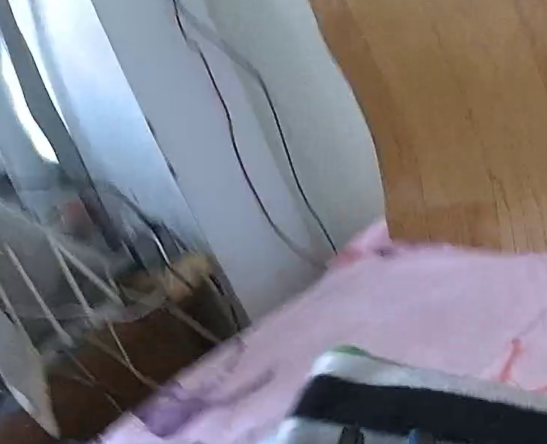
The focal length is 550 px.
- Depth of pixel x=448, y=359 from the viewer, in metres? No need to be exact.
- Roughly 0.37 metres.
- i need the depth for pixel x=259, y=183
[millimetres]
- Roughly 785 millimetres.
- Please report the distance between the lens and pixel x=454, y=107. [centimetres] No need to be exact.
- Roughly 51 centimetres.
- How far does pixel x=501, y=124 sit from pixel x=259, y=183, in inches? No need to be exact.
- Roughly 15 inches.
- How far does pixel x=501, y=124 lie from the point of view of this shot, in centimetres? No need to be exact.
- Roughly 47 centimetres.
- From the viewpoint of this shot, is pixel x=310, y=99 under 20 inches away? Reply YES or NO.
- NO.
